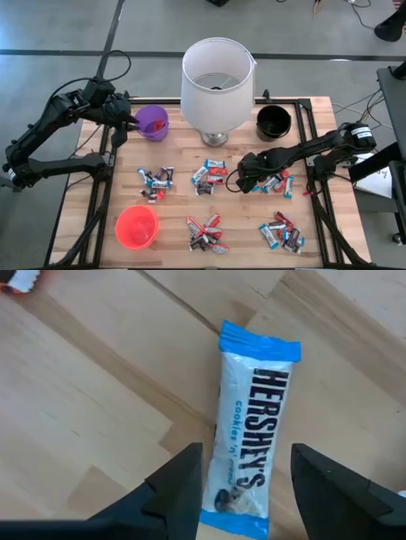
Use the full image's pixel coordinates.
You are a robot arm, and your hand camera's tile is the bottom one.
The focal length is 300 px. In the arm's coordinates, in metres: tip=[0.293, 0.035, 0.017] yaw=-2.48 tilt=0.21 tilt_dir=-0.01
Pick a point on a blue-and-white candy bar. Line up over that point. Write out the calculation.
Blue-and-white candy bar: pixel (254, 419)
Where the gripper would land: (258, 448)
Error right in the picture: about -0.002 m
Error up in the picture: about 0.012 m
Picture right, in the arm's axes = (cos(yaw), sin(yaw)) = (cos(-2.48), sin(-2.48)) = (-0.789, -0.614)
Picture up, in the arm's axes = (-sin(yaw), cos(yaw)) = (0.614, -0.789)
Move = error right * picture right + error up * picture up = -0.002 * (-0.789, -0.614) + 0.012 * (0.614, -0.789) = (0.009, -0.008) m
Target = tip + move = (0.293, 0.035) + (0.009, -0.008) = (0.302, 0.027) m
Length of the move = sqrt(0.009^2 + (-0.008)^2) = 0.012 m
Already lined up (within 0.02 m)? 0.012 < 0.02, so yes
